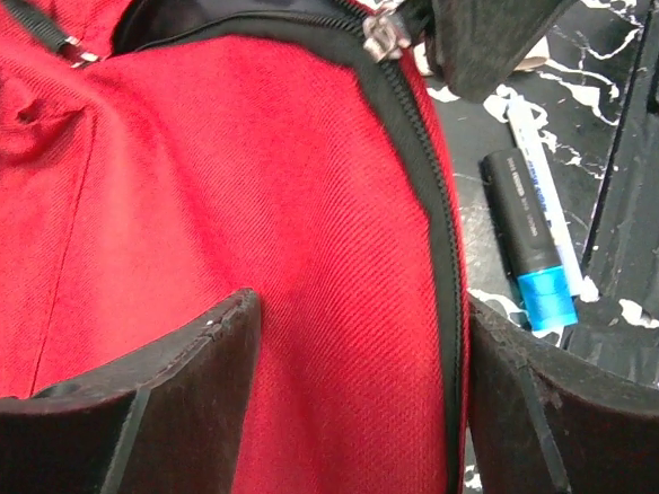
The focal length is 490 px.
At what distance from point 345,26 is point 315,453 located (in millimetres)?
107

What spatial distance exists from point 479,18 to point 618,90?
26.4cm

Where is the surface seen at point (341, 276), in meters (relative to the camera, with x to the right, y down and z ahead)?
(0.003, 0.007, 0.113)

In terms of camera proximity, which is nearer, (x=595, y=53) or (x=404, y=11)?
(x=404, y=11)

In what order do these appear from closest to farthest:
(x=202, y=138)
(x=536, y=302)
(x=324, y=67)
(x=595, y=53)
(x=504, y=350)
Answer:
(x=504, y=350) → (x=324, y=67) → (x=202, y=138) → (x=536, y=302) → (x=595, y=53)

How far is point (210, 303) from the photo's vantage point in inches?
6.57

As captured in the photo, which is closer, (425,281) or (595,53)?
(425,281)

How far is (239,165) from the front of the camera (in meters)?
0.147

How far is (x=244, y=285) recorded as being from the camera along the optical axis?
148 mm

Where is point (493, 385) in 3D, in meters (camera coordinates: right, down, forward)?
(0.033, 0.028, 0.097)

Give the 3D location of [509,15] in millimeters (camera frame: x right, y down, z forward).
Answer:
(37, -48, 98)

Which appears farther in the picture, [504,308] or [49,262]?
[504,308]

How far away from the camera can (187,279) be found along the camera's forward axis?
6.80 inches

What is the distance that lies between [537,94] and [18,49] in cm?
27.3

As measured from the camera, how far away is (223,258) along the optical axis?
15.6 cm

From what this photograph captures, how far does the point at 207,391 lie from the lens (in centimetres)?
9.6

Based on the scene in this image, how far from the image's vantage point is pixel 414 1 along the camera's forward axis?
0.342 feet

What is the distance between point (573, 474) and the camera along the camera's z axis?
60mm

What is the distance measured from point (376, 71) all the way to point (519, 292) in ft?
0.659

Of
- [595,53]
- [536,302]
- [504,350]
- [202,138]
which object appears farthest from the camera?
[595,53]

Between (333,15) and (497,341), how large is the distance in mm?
87

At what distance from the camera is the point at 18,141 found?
0.200 meters

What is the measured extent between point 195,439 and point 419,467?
4.7 cm
